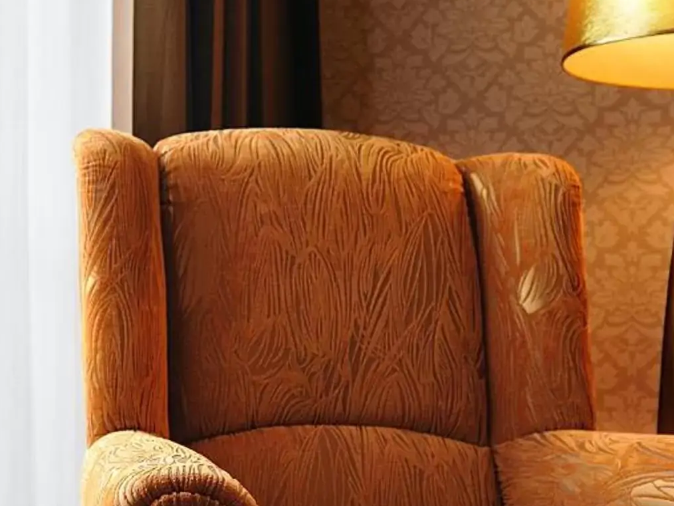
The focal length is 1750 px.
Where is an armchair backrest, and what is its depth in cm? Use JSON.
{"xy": [336, 326], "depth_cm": 205.4}
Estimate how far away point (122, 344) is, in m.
1.88
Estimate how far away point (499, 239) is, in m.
2.12
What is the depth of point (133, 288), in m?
1.90
